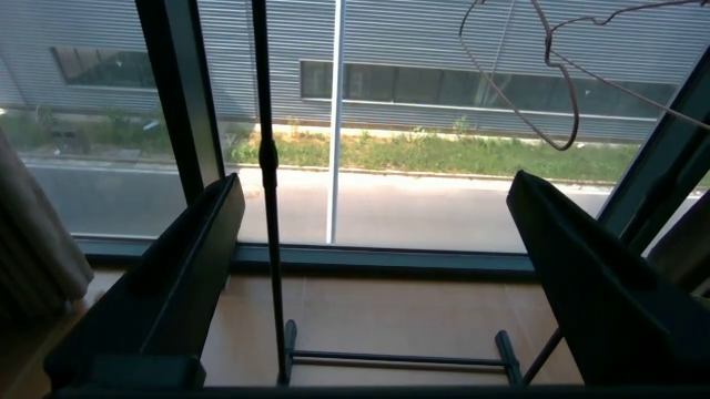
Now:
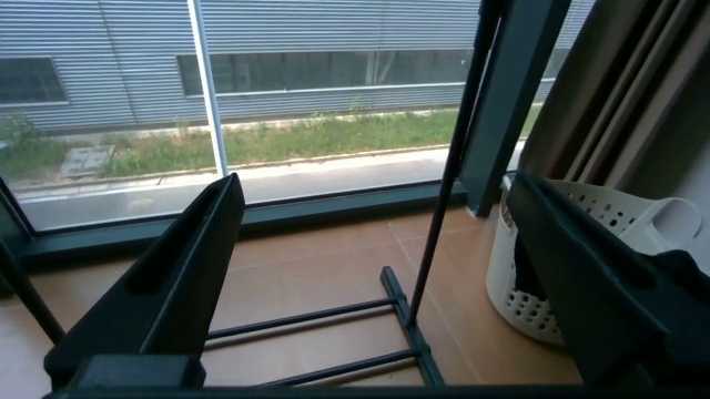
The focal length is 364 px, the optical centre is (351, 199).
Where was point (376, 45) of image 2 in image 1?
[492, 67]
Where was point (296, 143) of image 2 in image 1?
[395, 155]
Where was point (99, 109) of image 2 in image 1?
[229, 101]
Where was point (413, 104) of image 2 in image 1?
[521, 131]
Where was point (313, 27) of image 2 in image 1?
[431, 44]
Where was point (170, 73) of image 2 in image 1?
[292, 76]
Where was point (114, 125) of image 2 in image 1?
[238, 117]
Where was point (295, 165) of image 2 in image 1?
[391, 176]
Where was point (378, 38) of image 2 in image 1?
[496, 60]
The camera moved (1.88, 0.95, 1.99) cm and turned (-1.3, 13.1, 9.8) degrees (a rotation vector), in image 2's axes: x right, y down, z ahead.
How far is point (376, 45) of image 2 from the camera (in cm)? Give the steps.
Match in image 1: (492, 67)
Lens distortion: small
With the camera's turn undone = (492, 67) rotated by (1.3, -13.1, -9.8) degrees = (380, 50)
Disparity in y = 50 - 45 = 5 px, too small to triangulate
Depth ≈ 117.2 cm
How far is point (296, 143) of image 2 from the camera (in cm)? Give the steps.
Match in image 1: (395, 155)
Lens distortion: small
With the camera's turn undone = (395, 155) rotated by (1.3, -13.1, -9.8) degrees = (303, 147)
Disparity in x = 303 - 296 = 7 px, too small to triangulate
Depth ≈ 131.4 cm
